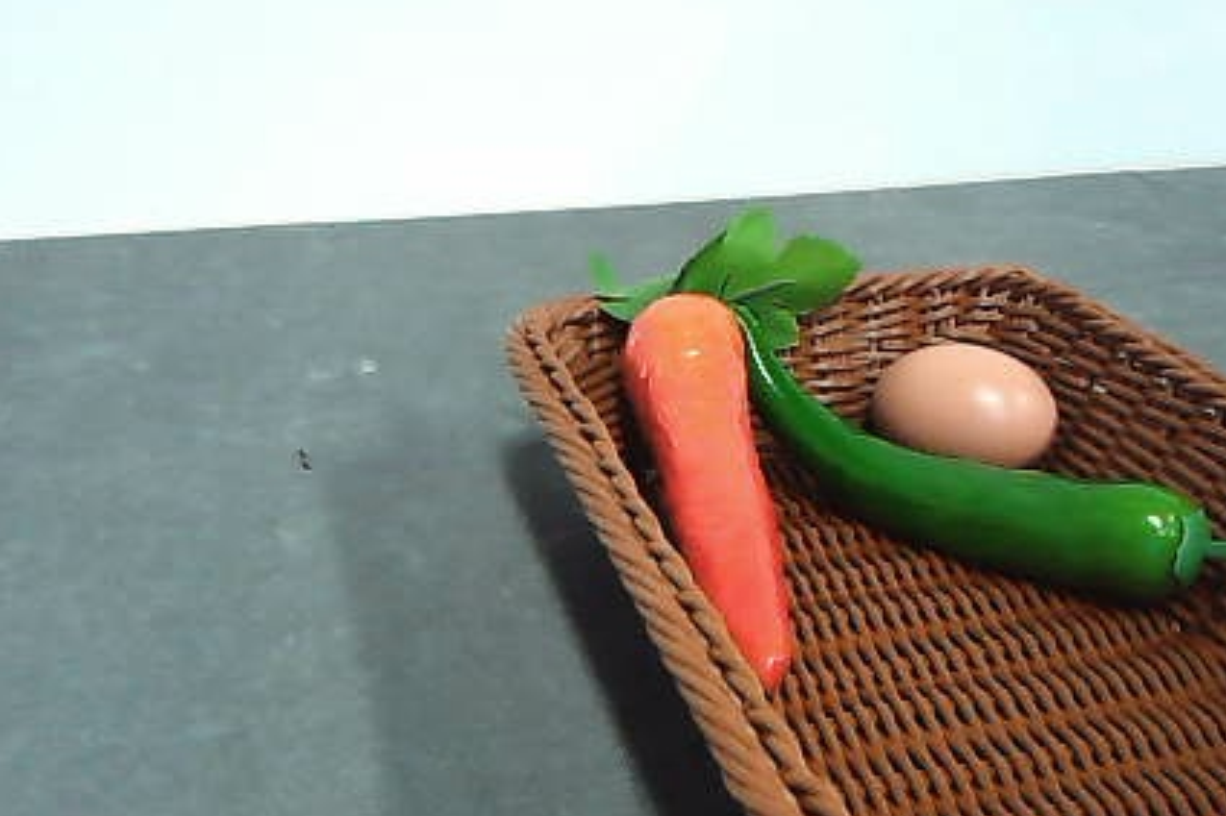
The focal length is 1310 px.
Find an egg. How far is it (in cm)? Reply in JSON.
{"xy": [950, 399], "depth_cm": 41.7}
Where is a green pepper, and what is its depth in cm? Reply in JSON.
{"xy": [1123, 540], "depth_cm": 34.9}
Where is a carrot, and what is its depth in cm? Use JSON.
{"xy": [682, 361], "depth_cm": 38.9}
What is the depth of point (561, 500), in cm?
45.0
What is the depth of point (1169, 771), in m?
0.32
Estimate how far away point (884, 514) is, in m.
0.40
